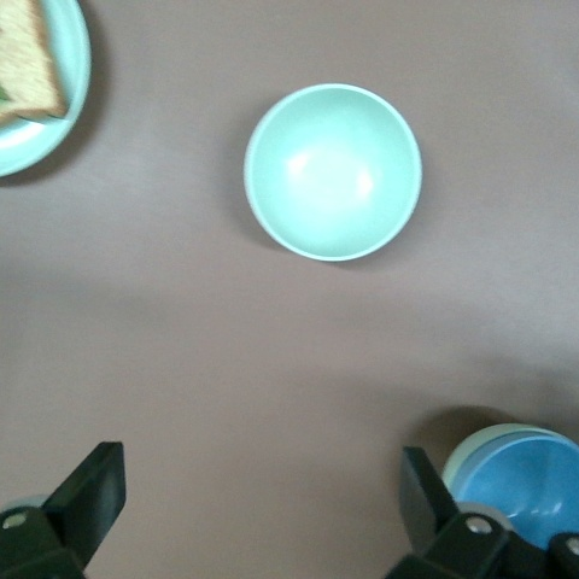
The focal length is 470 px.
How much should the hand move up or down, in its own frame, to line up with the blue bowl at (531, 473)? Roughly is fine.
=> Down by 13 centimeters.
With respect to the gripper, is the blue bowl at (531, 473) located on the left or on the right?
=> Right.
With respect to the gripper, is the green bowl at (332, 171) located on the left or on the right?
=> Right.
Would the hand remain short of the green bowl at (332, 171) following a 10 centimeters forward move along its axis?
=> Yes.
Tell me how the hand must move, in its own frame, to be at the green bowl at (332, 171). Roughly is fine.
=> Right by 4 centimeters; up by 15 centimeters; forward by 25 centimeters.
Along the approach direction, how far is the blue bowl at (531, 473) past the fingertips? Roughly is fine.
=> 25 centimeters.
